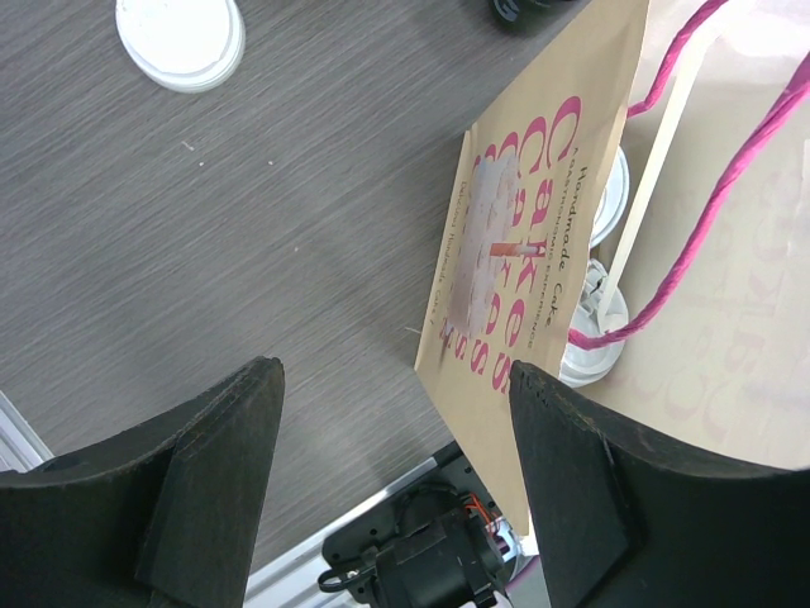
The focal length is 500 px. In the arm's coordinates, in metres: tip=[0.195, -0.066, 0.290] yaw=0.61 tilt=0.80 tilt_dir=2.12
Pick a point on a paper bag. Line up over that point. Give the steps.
Paper bag: pixel (538, 155)
Going straight down, the gripper lands at: (377, 302)
Error right in the image ≈ 0.071 m
Error up in the image ≈ 0.083 m
Image right, in the arm's axes = (cos(yaw), sin(yaw)) = (cos(0.61), sin(0.61)) = (0.820, 0.573)
Image up, in the arm's axes = (-sin(yaw), cos(yaw)) = (-0.573, 0.820)
Move = error right × image right + error up × image up = 0.071 × (0.820, 0.573) + 0.083 × (-0.573, 0.820) = (0.011, 0.109) m
Target = tip + move = (0.195, -0.066) + (0.011, 0.109) = (0.206, 0.043) m
Distance to move = √(0.011² + 0.109²) = 0.110 m
Lined up before moving (within 0.02 m)? 0.110 ≥ 0.02, so no
